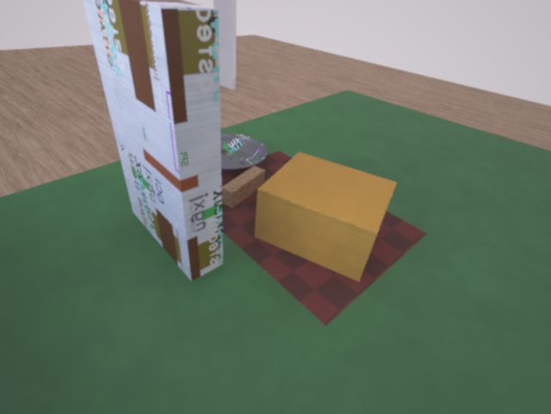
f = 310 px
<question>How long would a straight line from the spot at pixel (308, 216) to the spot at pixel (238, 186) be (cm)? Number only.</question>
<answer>13</answer>
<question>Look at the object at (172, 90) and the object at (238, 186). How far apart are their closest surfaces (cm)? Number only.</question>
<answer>6</answer>
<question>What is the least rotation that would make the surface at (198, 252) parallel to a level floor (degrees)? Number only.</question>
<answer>90</answer>
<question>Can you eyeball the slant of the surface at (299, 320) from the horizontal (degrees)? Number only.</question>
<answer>0</answer>
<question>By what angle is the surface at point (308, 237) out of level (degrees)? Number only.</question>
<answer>90</answer>
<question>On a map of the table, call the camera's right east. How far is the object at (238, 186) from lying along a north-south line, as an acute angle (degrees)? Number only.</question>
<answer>28</answer>
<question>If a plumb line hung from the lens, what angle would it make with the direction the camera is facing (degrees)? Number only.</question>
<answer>54</answer>
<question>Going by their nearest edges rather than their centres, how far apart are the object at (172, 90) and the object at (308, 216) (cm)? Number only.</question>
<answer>6</answer>
